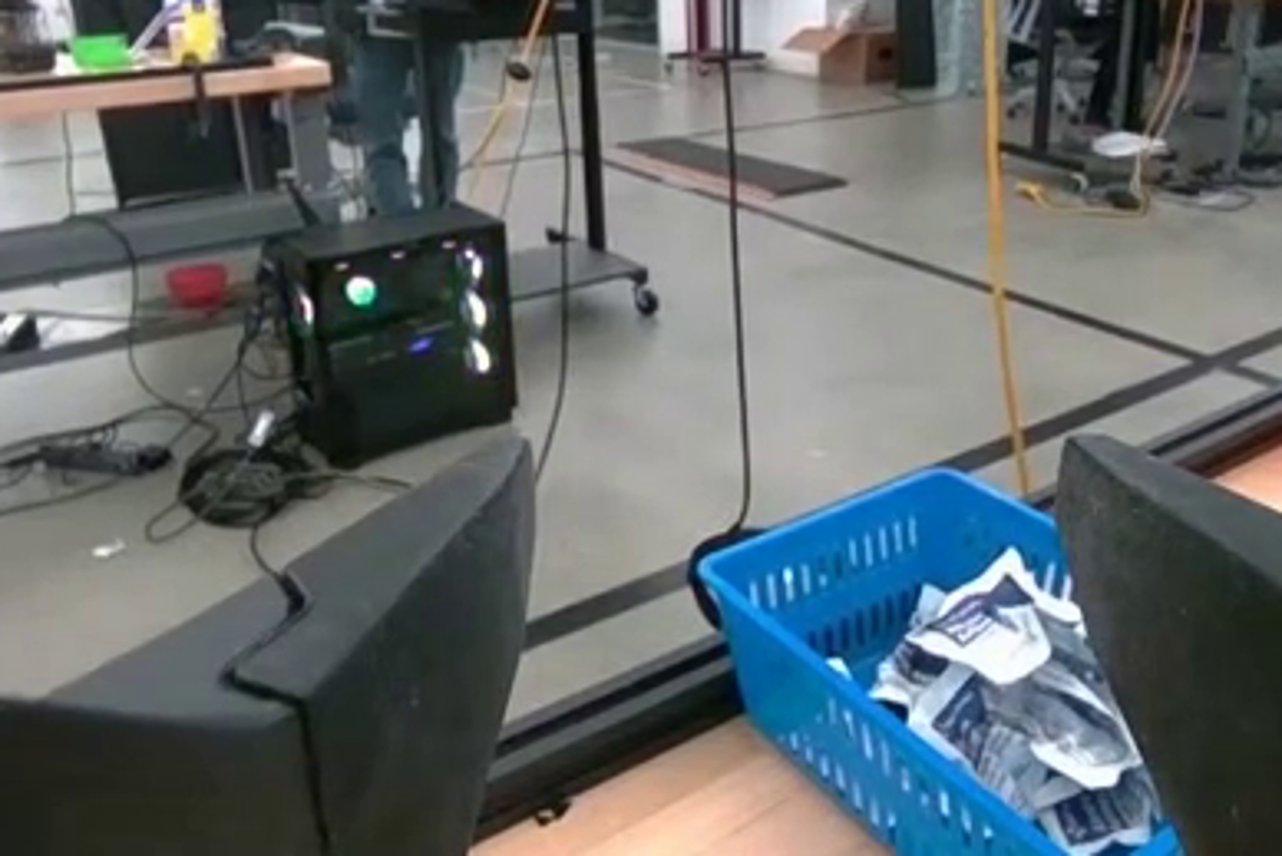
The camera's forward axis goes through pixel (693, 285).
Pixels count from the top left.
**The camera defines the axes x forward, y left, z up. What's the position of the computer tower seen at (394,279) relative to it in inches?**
[85.9, 23.9, 0.4]

